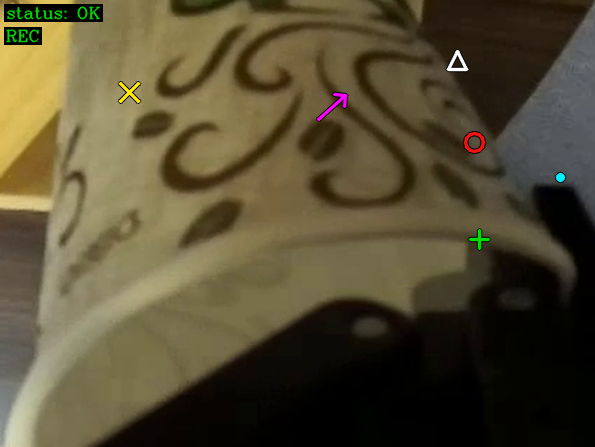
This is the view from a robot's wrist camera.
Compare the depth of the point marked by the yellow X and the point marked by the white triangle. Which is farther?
the point marked by the white triangle

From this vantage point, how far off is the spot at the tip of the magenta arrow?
roughly 5.7 in

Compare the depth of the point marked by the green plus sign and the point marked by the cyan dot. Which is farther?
the point marked by the cyan dot

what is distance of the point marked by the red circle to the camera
roughly 5.8 in

